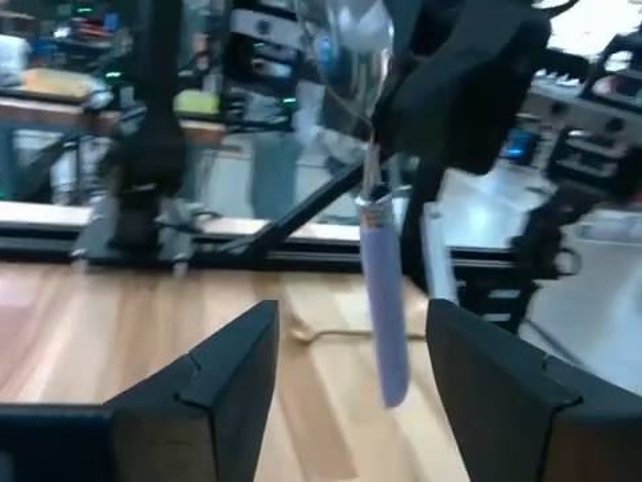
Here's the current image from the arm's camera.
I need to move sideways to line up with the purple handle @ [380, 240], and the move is 0.8 centimeters right.
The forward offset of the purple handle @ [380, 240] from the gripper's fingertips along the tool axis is 2.5 centimeters.
